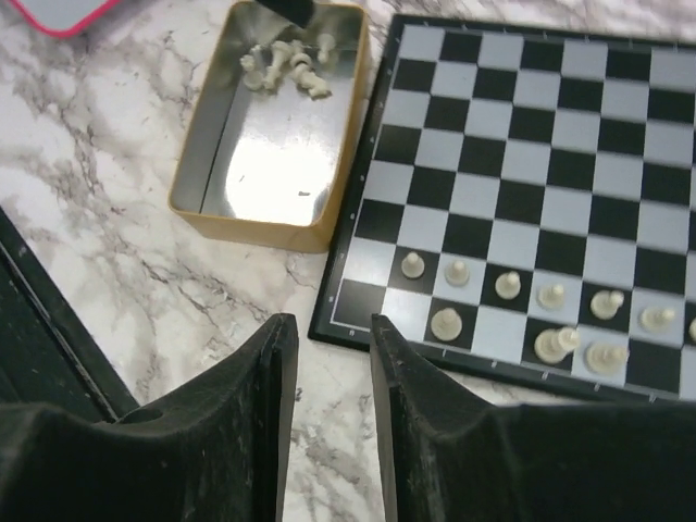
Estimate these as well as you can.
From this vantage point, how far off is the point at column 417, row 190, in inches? 13.6 inches
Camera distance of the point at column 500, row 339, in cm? 30.7 centimetres
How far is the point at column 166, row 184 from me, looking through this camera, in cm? 39.7 centimetres
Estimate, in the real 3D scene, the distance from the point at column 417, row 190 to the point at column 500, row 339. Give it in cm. 12.1 centimetres
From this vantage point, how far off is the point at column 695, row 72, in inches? 13.6 inches
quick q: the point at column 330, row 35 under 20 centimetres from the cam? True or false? False
